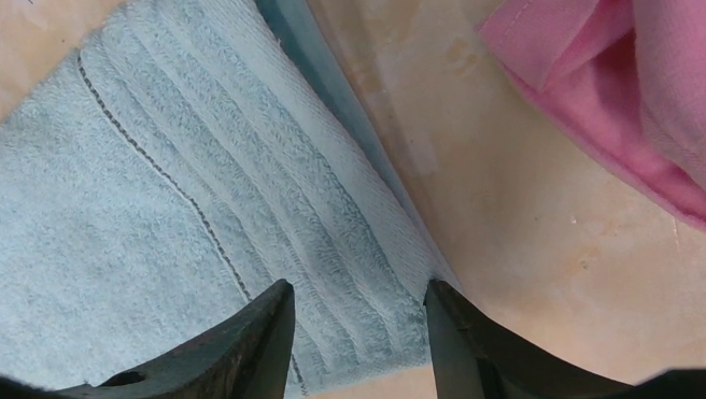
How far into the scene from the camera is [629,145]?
0.12 meters

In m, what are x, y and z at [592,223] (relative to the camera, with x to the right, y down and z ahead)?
(0.069, 0.007, 0.129)

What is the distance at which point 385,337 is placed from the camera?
6.40 inches

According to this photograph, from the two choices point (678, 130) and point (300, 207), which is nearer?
point (678, 130)

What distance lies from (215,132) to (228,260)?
1.86 inches

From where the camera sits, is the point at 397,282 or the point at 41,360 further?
the point at 41,360

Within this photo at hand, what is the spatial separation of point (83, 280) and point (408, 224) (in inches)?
5.72

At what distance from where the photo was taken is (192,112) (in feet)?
0.52

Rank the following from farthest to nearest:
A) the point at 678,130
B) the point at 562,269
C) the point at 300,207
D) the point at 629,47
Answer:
the point at 300,207 → the point at 562,269 → the point at 629,47 → the point at 678,130

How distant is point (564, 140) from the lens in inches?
4.95

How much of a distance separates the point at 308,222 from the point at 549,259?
0.256 ft

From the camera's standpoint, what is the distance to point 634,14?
0.294 ft

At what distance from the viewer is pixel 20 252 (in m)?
0.21

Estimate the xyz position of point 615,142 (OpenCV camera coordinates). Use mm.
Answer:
(68, -15, 118)

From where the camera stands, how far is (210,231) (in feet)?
0.56

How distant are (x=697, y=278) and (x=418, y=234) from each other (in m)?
0.08

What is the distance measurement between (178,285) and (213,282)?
0.056 ft

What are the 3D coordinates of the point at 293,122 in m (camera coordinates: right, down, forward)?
(-0.019, -0.024, 0.149)

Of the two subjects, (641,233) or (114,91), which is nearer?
(641,233)

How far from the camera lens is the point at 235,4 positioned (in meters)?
0.14

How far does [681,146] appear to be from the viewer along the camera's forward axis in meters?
0.09

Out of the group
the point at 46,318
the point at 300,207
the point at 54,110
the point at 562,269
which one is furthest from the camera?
the point at 46,318

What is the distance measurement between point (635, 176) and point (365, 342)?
10.2 cm
